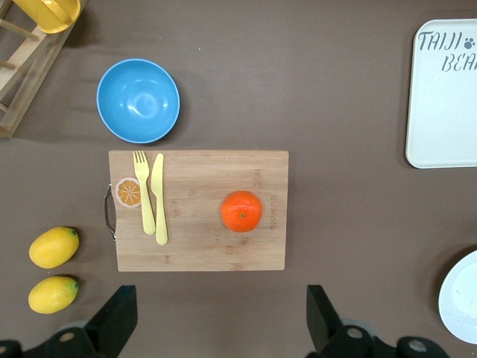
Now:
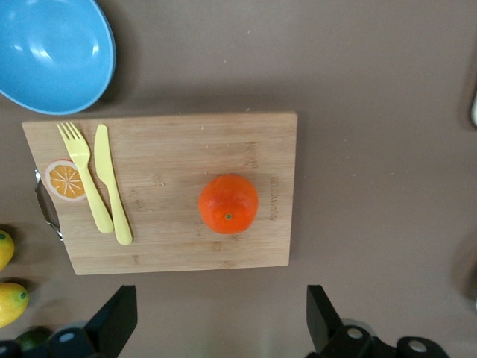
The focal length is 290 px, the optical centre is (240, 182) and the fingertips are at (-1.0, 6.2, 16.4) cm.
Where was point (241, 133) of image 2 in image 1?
[252, 163]
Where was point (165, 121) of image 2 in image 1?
[202, 153]
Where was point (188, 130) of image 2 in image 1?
[216, 160]
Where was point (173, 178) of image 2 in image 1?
[203, 193]
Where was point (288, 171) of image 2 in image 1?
[283, 191]
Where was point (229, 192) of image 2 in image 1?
[242, 198]
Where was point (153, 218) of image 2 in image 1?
[184, 224]
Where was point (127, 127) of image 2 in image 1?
[176, 156]
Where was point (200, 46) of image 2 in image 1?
[227, 109]
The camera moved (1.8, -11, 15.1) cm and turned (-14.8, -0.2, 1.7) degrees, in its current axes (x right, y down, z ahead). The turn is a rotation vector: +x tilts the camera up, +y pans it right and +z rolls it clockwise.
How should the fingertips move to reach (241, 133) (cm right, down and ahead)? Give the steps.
Match in image 1: (252, 163)
Lens distortion: small
With the camera's turn undone = (252, 163) rotated by (14.8, 0.2, -1.7) degrees = (252, 84)
Disparity in y = 84 - 133 = -49 px
Pixels from centre = 84 - 182 = -98 px
Depth = (focal length × move down - pixels from centre × move ahead) / disparity = (290 × (-11) - (-98) × 15.1) / (-49) = (-3190 - (-1479.8)) / (-49) = -1710.2 / (-49) = 34.9 cm
Right of the camera = (x - centre x) × depth / focal length = (241 - 240) × 34.9 / 290 = 0.1 cm
Down from the camera = (y - centre y) × depth / focal length = (133 - 182) × 34.9 / 290 = -5.9 cm
Offset = (right, down, depth) - fingertips = (0.1, -5.9, 34.9) - (-1.0, 6.2, 16.4) = (1.1, -12.1, 18.5) cm
Between the fingers? no
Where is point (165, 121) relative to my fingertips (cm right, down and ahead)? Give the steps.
Match in image 1: (202, 153)
Lens distortion: small
With the camera's turn undone = (202, 153) rotated by (14.8, 0.2, -1.7) degrees = (199, 75)
Disparity in y = 75 - 121 = -46 px
Pixels from centre = 75 - 182 = -107 px
Depth = (focal length × move down - pixels from centre × move ahead) / disparity = (290 × (-11) - (-107) × 15.1) / (-46) = (-3190 - (-1615.7)) / (-46) = -1574.3 / (-46) = 34.2 cm
Right of the camera ≈ -9.0 cm
Down from the camera ≈ -7.2 cm
Offset = (right, down, depth) - fingertips = (-9.0, -7.2, 34.2) - (-1.0, 6.2, 16.4) = (-8.0, -13.4, 17.8) cm
Between the fingers? no
